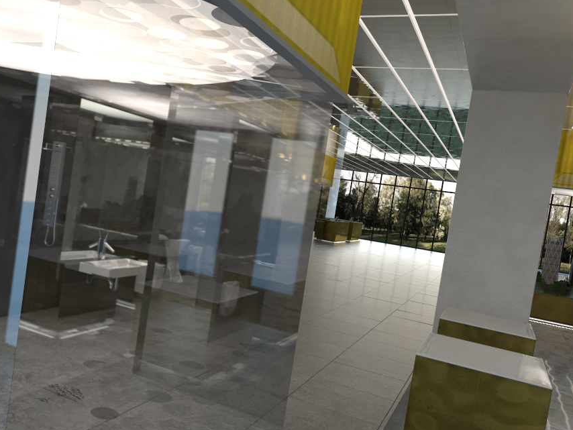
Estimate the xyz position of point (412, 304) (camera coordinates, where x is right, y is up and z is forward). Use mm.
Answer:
(3726, -2724, 18752)

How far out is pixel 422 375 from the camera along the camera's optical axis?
6.87 m

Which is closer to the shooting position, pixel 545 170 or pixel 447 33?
pixel 447 33

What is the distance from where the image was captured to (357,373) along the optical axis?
9.84 meters

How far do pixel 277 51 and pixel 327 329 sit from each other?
890cm

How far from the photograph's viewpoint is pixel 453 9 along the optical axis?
949cm

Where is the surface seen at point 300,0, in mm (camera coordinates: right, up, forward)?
(110, 1809, 4944)

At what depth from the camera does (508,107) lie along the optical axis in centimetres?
1242

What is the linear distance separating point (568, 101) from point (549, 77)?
16.0 ft

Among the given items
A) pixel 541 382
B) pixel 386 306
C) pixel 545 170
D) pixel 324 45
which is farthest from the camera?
pixel 386 306

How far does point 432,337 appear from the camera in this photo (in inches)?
316

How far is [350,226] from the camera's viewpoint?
4731cm

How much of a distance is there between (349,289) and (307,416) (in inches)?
484

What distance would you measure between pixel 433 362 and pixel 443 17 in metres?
5.78

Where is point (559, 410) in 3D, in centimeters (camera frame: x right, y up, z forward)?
(412, -304, 1003)

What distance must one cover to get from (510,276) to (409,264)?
21374 millimetres

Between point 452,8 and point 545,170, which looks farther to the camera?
point 545,170

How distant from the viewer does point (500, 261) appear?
12.4 metres

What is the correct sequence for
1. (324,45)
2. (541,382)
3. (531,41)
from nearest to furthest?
(324,45)
(541,382)
(531,41)

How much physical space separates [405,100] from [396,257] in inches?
819

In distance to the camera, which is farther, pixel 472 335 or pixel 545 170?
pixel 545 170

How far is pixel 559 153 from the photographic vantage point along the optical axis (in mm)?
19458

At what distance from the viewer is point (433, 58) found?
12529 mm
